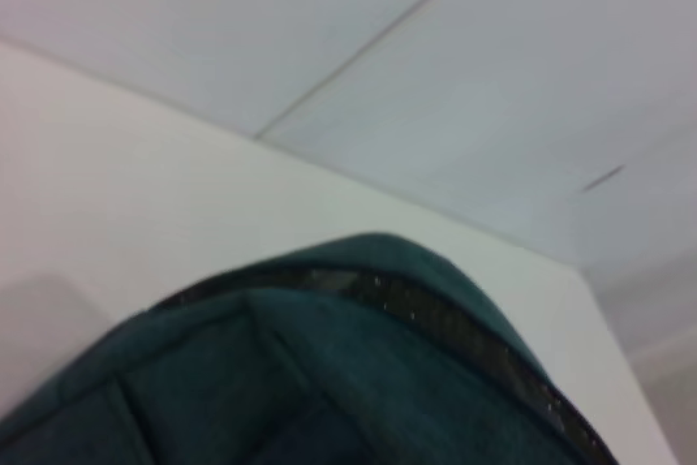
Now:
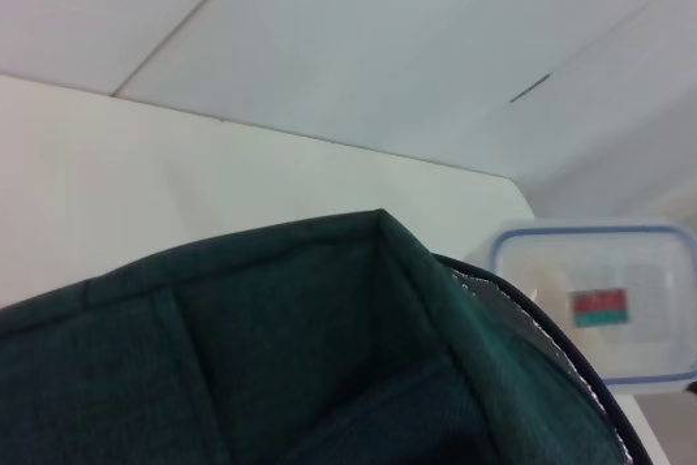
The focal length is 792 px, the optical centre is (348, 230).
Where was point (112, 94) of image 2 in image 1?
[256, 136]
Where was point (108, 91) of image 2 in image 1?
[252, 133]
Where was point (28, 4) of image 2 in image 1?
[215, 52]
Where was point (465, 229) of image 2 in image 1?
[534, 304]
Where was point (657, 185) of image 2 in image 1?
out of view
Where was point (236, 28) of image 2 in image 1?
[364, 91]
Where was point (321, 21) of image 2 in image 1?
[432, 93]
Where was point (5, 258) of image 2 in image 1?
[179, 241]
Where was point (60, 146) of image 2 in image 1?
[219, 168]
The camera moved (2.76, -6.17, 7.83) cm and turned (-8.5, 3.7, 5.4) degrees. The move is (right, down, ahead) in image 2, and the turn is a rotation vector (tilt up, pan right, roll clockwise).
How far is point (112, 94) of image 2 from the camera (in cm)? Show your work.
In image 1: (256, 136)
Lens distortion: small
With the camera's turn undone = (256, 136) rotated by (8.5, -3.7, -5.4) degrees = (186, 24)
Disparity in x = 186 - 112 = 74 px
Pixels from centre = 186 - 348 = -162 px
Depth = (focal length · move right - pixels from centre · move ahead) / disparity = (792 · 2.76 - (-162) · 7.83) / 74 = (2185.92 - (-1268.46)) / 74 = 3454.38 / 74 = 46.7 cm
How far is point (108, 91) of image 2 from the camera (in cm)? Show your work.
In image 1: (252, 133)
Lens distortion: small
With the camera's turn undone = (252, 133) rotated by (8.5, -3.7, -5.4) degrees = (181, 22)
Disparity in x = 181 - 108 = 73 px
Pixels from centre = 181 - 348 = -167 px
Depth = (focal length · move right - pixels from centre · move ahead) / disparity = (792 · 2.76 - (-167) · 7.83) / 73 = (2185.92 - (-1307.61)) / 73 = 3493.53 / 73 = 47.9 cm
